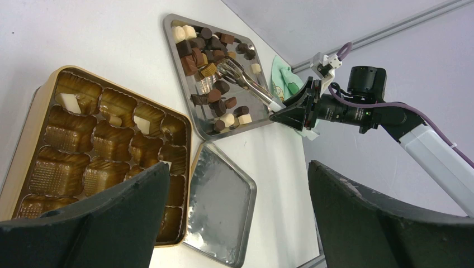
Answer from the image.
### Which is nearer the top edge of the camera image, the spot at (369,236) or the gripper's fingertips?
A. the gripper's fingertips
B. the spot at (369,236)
A. the gripper's fingertips

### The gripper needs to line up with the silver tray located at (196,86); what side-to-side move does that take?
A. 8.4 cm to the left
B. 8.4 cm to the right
A. 8.4 cm to the left

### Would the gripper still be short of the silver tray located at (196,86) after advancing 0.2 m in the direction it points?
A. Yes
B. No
A. Yes

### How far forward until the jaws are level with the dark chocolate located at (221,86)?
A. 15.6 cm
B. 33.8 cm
B. 33.8 cm

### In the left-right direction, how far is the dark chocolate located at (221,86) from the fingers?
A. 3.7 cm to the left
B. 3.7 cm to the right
A. 3.7 cm to the left

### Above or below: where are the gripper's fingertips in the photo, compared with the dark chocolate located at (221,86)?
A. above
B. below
B. below

